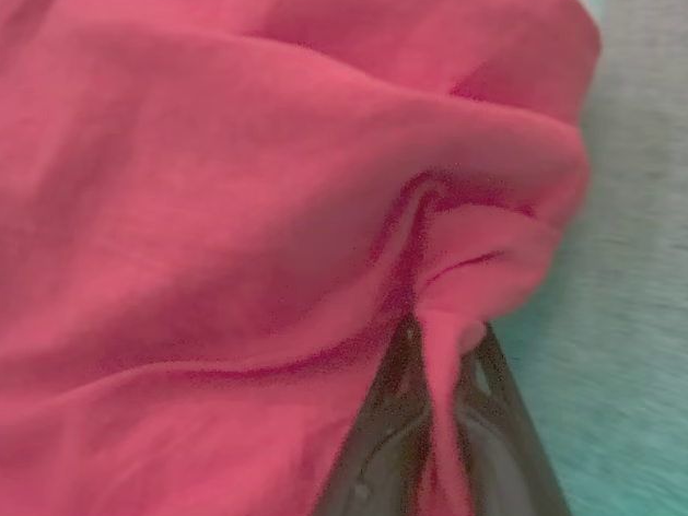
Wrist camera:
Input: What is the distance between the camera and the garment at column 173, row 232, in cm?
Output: Around 9.5 centimeters.
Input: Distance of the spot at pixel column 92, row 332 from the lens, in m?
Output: Around 0.102 meters.
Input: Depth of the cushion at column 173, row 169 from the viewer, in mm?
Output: Around 97 millimeters.
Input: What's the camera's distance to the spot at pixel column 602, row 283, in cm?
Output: Around 9.9 centimeters.
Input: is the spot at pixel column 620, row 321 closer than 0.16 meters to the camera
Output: Yes.
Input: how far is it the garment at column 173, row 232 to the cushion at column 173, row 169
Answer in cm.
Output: Around 1.1 centimeters.
